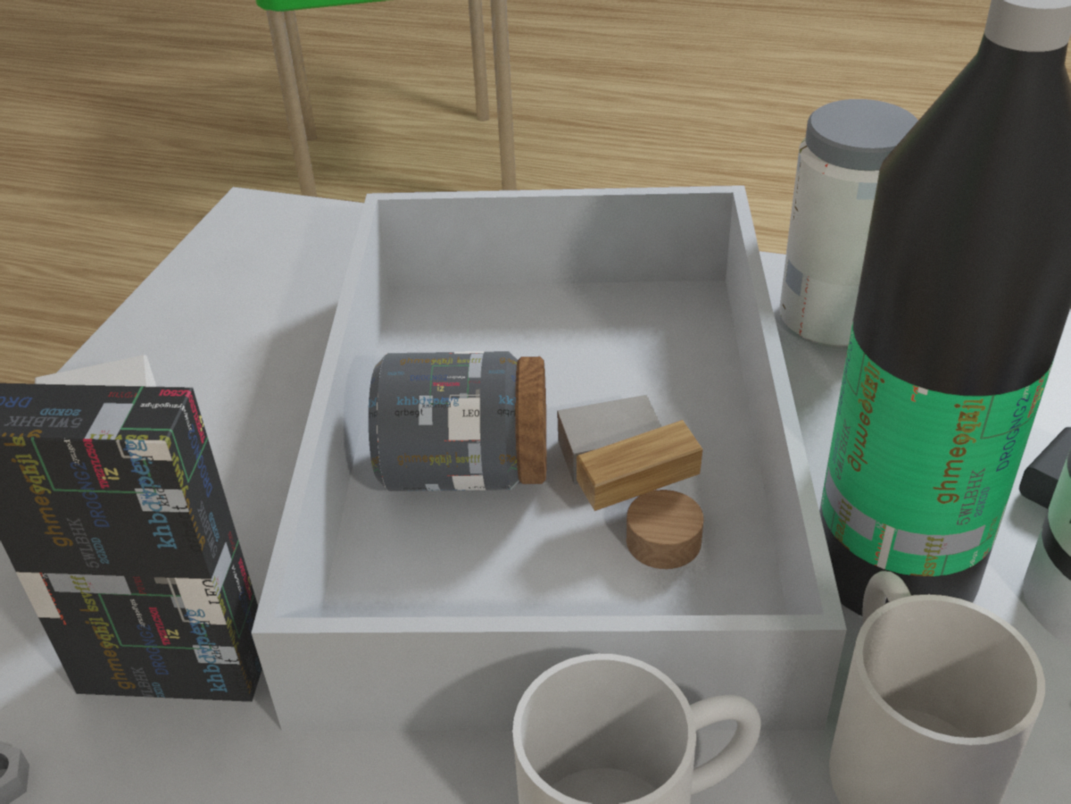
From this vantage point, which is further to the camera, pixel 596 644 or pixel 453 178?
pixel 453 178

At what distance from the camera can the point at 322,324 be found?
0.81m

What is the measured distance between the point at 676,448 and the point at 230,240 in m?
0.44

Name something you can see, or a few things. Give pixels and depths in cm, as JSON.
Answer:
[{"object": "cylinder", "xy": [664, 529], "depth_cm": 61.5}]

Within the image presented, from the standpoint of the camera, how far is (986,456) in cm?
51.1

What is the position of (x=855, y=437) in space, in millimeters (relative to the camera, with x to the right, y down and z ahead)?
(150, 17, 538)

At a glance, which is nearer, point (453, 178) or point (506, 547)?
point (506, 547)

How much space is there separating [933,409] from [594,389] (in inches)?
10.87

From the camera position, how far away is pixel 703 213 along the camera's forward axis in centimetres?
78.9

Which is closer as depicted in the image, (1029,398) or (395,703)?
(1029,398)

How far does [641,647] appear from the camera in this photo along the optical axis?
0.51m

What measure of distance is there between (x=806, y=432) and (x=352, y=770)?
0.34 metres

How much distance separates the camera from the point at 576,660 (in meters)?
0.48

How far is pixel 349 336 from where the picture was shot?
2.253ft

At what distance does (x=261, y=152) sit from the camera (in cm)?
245.3

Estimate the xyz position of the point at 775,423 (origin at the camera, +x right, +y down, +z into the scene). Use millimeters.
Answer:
(130, 12, 622)

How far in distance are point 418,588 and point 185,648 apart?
5.02 inches

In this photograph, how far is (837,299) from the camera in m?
0.73
